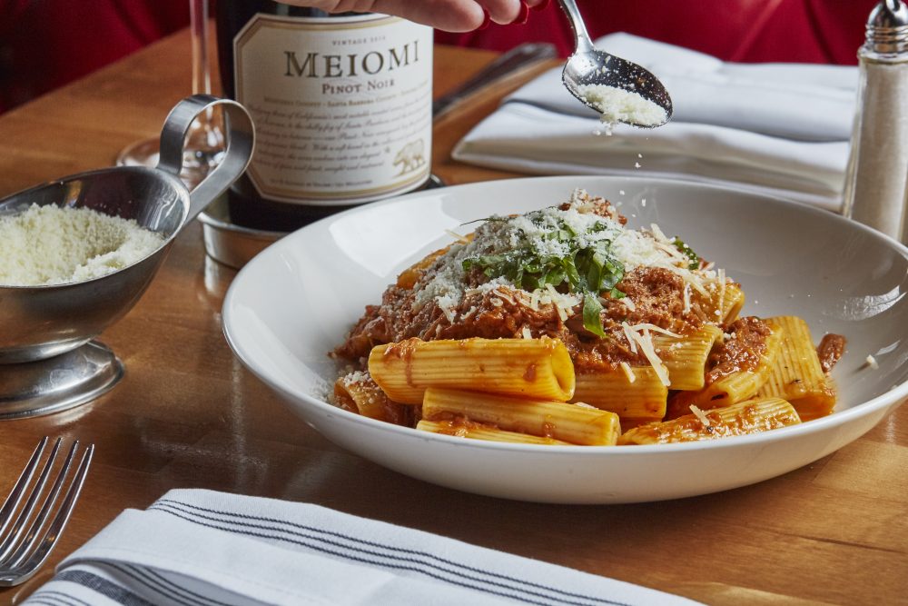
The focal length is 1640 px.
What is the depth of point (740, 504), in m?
0.494
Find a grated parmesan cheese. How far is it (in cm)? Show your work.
Pixel: (622, 106)
Edges: (577, 92), (666, 119)
Span in pixels = √((666 - 577)² + (119 - 92)²) = 93 px
Actual span ≈ 3.4 cm
Depth = focal length × actual span / span in pixels = 1640 × 3.4 / 93 = 60.0 cm
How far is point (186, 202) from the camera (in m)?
0.578
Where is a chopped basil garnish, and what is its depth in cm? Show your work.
Pixel: (561, 268)
Edges: (467, 259), (619, 279)
Span in pixels = √((619 - 467)² + (279 - 259)²) = 153 px
Actual span ≈ 5.0 cm
Depth = focal length × actual span / span in pixels = 1640 × 5.0 / 153 = 53.6 cm
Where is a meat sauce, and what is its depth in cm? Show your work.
Pixel: (536, 319)
Edges: (353, 327), (705, 313)
Span in pixels = √((705 - 353)² + (327 - 313)²) = 352 px
Actual span ≈ 11.4 cm
Depth = focal length × actual span / span in pixels = 1640 × 11.4 / 352 = 53.1 cm
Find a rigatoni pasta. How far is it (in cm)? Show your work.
Pixel: (576, 339)
Edges: (354, 328), (815, 353)
Span in pixels = √((815 - 354)² + (353 - 328)²) = 462 px
Actual span ≈ 14.9 cm
Depth = focal length × actual span / span in pixels = 1640 × 14.9 / 462 = 52.9 cm
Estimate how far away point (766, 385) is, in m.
0.538
